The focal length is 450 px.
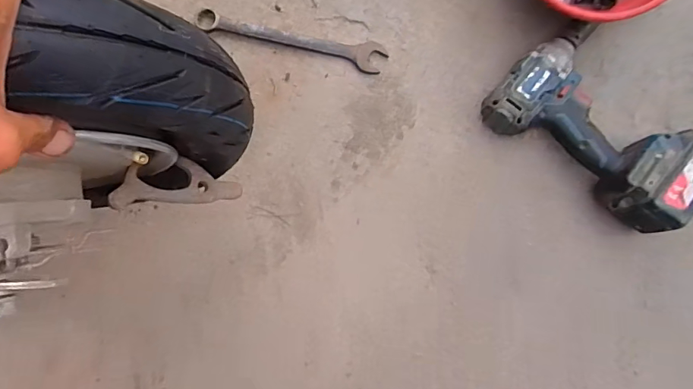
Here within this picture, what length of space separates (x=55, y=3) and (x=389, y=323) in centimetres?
46.5

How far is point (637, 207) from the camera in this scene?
505mm

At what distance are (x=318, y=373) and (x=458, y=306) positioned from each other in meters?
0.18

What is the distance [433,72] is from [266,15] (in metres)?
0.23

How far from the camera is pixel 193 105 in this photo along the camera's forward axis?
267mm

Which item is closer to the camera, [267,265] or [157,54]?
[157,54]

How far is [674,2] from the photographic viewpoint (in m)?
0.56

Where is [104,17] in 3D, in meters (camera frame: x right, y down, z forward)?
(-0.116, -0.085, 0.210)

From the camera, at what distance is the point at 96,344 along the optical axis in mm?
532

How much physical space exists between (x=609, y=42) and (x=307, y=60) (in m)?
0.38

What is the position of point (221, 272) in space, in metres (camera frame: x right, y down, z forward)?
(-0.150, 0.093, 0.543)

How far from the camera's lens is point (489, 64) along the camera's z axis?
57.7cm

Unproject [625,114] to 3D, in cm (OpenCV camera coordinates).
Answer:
(34.7, -10.0, 57.6)

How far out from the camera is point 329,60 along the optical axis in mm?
573

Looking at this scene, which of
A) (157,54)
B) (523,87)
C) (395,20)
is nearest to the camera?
(157,54)

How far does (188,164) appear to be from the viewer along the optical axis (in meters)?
0.41

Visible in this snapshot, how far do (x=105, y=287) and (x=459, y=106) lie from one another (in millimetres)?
488

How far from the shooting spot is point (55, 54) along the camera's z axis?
195 millimetres

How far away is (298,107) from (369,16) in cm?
15.1

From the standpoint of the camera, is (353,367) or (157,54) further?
(353,367)

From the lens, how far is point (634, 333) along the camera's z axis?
0.58m

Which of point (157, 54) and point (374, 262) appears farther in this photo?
point (374, 262)

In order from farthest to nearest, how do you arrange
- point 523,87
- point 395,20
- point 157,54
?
1. point 395,20
2. point 523,87
3. point 157,54
